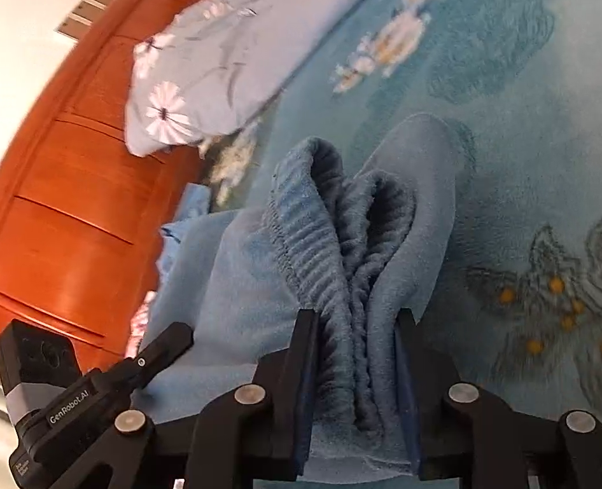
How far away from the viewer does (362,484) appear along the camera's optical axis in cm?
18.3

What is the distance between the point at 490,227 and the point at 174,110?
2.767ft

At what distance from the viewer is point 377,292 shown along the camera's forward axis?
0.392 feet

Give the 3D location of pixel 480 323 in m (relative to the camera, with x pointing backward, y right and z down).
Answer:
(-0.158, 0.079, 0.036)

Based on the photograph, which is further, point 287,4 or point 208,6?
point 208,6

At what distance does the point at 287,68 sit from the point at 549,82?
0.57 metres

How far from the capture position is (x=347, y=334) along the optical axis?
0.11 metres

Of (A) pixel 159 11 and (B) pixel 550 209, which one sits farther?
(A) pixel 159 11

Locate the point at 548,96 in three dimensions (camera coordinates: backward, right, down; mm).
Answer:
(-159, 125, -75)

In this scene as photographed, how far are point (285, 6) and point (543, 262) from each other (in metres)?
0.81

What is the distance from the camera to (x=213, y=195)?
2.807 feet

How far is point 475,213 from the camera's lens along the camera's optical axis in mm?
185

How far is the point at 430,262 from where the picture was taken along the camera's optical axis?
0.416 feet

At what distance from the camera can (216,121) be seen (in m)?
0.84

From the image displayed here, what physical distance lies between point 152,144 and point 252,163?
15.59 inches

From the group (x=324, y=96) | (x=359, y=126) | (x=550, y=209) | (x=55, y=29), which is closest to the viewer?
(x=550, y=209)

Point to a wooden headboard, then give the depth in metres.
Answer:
(60, 215), 0.901 metres

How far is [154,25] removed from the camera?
1170 mm
